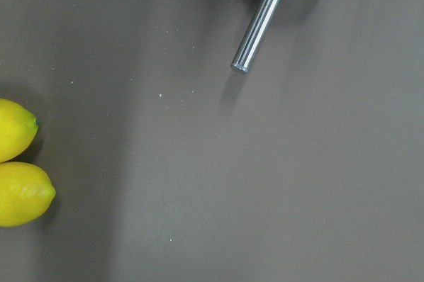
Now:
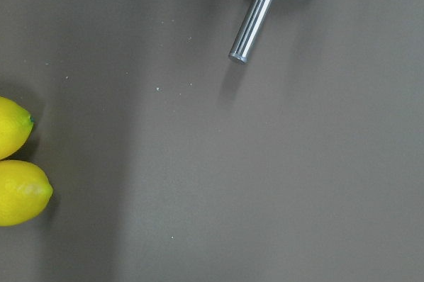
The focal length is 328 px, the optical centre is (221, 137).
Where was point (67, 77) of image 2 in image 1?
[72, 82]
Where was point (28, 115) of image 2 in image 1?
[34, 118]
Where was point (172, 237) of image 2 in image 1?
[170, 240]
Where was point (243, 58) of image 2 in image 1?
[244, 68]
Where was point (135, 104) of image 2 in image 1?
[137, 110]
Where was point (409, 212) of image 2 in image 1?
[400, 219]
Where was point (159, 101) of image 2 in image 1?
[161, 107]
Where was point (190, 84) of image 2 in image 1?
[192, 92]
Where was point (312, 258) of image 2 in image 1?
[306, 262]
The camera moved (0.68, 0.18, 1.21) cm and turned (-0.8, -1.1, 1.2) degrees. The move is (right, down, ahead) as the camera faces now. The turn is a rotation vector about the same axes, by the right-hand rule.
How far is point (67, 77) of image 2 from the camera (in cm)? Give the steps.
Match in image 1: (72, 82)
Lens distortion: small
Without the rotation = (72, 82) rotated by (0.8, 1.1, -1.2) degrees = (78, 81)
Parallax in x = 78 − 67 = 11 px
Pixels from centre = 78 − 221 = -143 px
Depth = (focal length × move right − pixels from centre × move ahead) / parallax = (328 × 0.68 − (-143) × 1.21) / 11 = (223.04 − (-173.03)) / 11 = 396.07 / 11 = 36.0 cm
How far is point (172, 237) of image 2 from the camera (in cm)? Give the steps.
Match in image 1: (170, 240)
Lens distortion: small
Without the rotation = (170, 240) rotated by (0.8, 1.1, -1.2) degrees = (179, 236)
Parallax in x = 179 − 172 = 7 px, too small to triangulate
Estimated depth ≈ 39.3 cm
